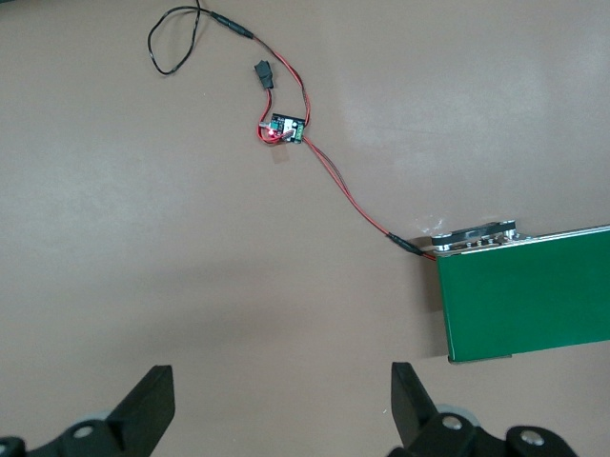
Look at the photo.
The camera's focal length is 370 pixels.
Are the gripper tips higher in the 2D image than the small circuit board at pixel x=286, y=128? no
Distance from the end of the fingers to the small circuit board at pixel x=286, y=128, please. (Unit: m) 0.426 metres
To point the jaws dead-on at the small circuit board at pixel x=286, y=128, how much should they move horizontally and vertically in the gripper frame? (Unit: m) left: 0.021 metres, up: 0.180 metres
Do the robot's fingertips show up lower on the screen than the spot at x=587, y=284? yes
